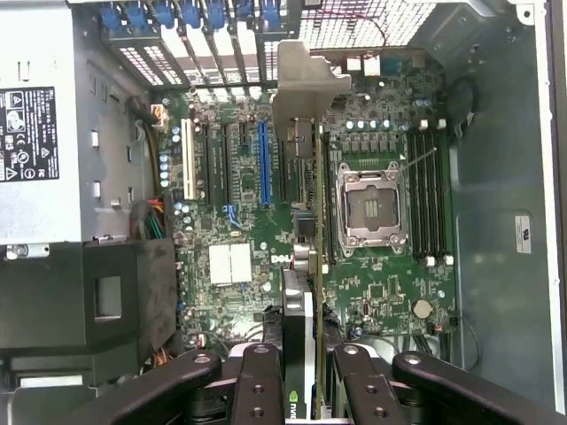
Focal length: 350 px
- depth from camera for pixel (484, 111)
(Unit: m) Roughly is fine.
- 0.32 m
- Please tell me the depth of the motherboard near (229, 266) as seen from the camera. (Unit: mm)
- 377 mm
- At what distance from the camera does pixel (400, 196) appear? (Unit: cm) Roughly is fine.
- 39 cm
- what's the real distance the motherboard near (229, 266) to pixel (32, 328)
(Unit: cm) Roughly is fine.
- 18 cm
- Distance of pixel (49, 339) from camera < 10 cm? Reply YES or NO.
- NO
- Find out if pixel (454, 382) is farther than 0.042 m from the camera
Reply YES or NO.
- YES
